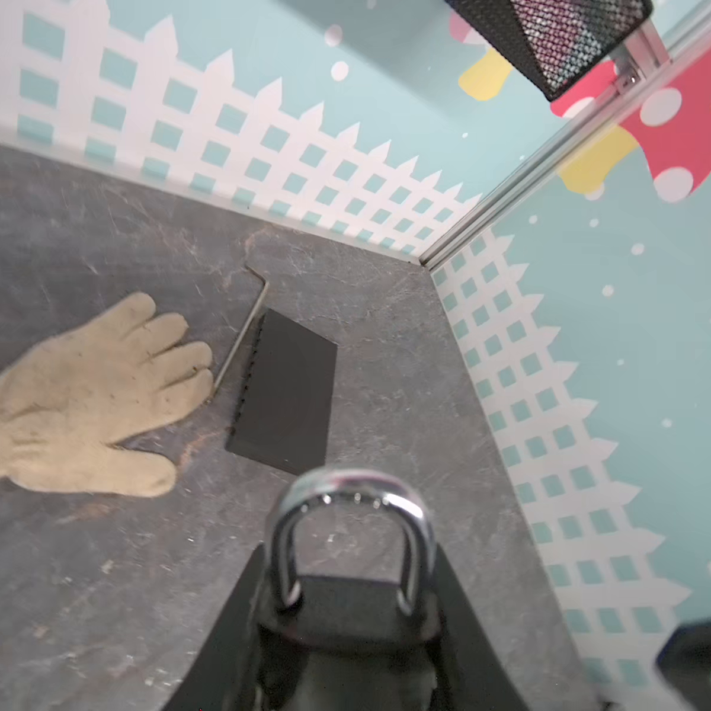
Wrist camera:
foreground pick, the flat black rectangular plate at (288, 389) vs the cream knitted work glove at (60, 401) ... cream knitted work glove
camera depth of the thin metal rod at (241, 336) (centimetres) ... 44.8
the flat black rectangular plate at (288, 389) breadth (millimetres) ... 103
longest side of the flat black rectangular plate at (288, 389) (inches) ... 6.3
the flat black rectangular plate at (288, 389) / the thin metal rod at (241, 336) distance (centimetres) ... 8.0
